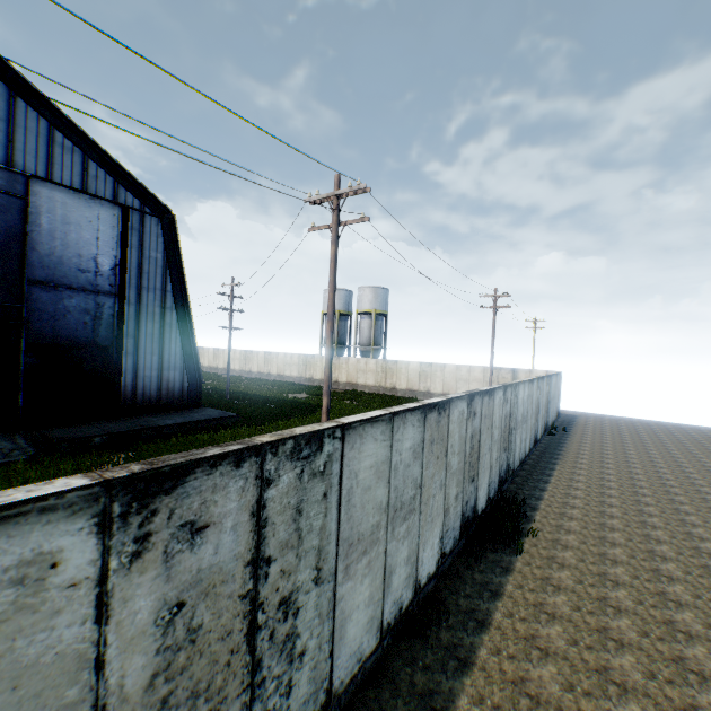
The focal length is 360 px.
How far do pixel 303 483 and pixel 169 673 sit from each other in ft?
5.49

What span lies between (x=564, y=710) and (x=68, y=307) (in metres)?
20.8

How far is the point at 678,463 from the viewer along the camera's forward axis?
17425 mm

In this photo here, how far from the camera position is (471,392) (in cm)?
860

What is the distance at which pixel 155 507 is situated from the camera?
2.47m

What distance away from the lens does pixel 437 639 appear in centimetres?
593

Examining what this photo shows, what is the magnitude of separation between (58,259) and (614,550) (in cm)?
2280

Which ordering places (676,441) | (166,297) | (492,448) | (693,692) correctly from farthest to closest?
(676,441), (166,297), (492,448), (693,692)

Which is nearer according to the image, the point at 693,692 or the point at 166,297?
the point at 693,692

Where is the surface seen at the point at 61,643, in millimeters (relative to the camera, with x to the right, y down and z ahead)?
(-1677, 1647, 2070)

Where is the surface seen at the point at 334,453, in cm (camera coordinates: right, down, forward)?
(-24, 112, 413)

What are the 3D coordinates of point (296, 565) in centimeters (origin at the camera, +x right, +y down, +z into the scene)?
(-60, 215, 369)

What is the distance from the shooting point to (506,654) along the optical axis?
5.71 metres

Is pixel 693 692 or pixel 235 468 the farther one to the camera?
pixel 693 692

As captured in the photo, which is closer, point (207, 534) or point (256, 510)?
point (207, 534)

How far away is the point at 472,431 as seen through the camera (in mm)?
8674

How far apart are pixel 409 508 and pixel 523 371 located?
27357mm

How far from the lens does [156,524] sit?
2.48 metres

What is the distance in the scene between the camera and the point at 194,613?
2.76m

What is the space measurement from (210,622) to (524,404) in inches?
558

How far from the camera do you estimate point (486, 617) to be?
6.48m

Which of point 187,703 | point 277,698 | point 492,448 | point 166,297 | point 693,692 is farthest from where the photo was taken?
point 166,297

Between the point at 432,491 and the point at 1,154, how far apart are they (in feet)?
66.5
